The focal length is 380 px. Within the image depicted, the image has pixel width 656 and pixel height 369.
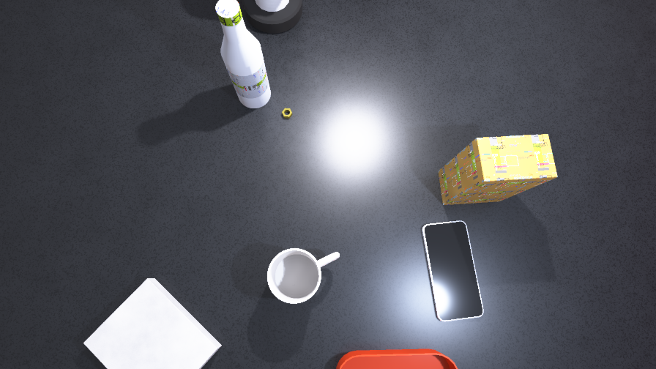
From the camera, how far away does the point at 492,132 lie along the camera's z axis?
2.327ft

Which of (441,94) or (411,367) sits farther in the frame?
(441,94)

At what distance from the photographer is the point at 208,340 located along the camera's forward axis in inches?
22.70

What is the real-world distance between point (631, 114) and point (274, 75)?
0.680 m

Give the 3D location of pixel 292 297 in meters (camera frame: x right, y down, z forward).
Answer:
(-0.057, 0.183, 0.621)

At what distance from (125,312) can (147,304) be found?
0.111ft

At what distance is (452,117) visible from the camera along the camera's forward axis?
71.3 cm

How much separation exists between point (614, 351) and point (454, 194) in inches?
14.43

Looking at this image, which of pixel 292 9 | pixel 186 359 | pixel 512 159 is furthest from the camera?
pixel 292 9

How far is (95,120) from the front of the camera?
685 millimetres

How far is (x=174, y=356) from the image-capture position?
570 millimetres

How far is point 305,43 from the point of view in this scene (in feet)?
2.422

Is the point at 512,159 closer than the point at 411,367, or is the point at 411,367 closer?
the point at 512,159

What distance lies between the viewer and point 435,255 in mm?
642

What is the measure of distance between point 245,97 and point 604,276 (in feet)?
2.243

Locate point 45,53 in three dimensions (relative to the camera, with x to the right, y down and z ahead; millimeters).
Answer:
(-523, -243, 712)

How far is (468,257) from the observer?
0.644m

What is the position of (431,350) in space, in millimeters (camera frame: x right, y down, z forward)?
(162, 260, 603)

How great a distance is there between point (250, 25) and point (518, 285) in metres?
0.676

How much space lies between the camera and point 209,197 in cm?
66.0

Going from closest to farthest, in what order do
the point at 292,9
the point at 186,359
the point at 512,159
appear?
the point at 512,159 < the point at 186,359 < the point at 292,9

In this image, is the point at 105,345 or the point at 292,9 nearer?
the point at 105,345

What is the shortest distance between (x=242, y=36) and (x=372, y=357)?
0.516m
